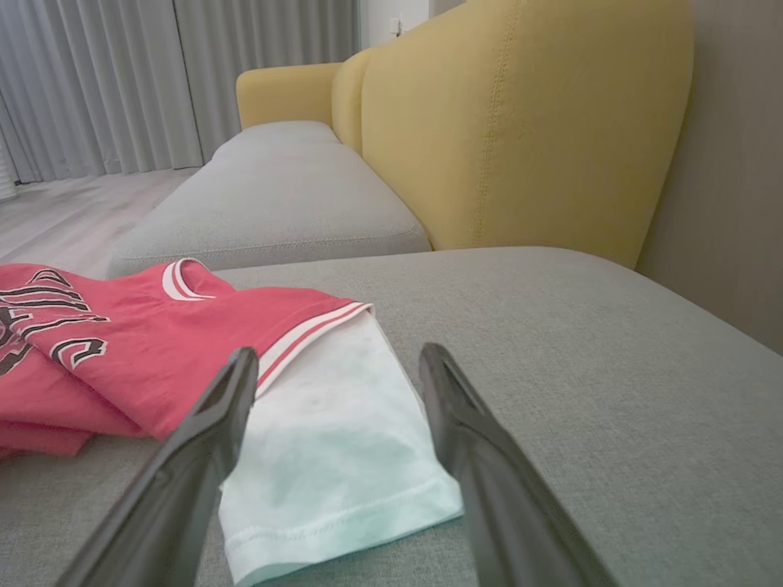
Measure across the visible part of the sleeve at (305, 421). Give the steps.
True span ≈ 11.4 cm
Endpoints: (277, 342), (352, 552)
Span in pixels = sqrt((352 - 277)^2 + (552 - 342)^2) = 223 px
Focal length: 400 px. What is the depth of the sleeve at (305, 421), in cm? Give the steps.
Depth = focal length * true span / span in pixels = 400 * 11.4 / 223 = 20.4 cm
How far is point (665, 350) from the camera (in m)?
0.285
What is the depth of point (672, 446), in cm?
21.3
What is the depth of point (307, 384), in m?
0.218
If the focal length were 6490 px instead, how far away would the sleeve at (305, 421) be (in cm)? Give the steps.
Depth = focal length * true span / span in pixels = 6490 * 11.4 / 223 = 331.8 cm
